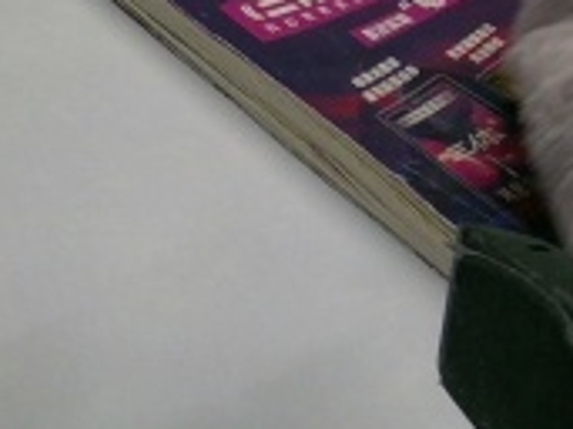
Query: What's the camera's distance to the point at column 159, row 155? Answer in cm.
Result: 20.2 cm.
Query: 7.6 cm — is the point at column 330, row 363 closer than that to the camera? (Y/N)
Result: N.
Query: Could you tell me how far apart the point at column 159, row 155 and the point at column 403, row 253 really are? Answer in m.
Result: 0.070 m.
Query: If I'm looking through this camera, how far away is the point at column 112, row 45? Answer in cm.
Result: 23.9 cm.
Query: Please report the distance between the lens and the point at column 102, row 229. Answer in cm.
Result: 17.7 cm.
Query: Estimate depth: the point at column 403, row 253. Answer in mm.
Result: 195 mm.
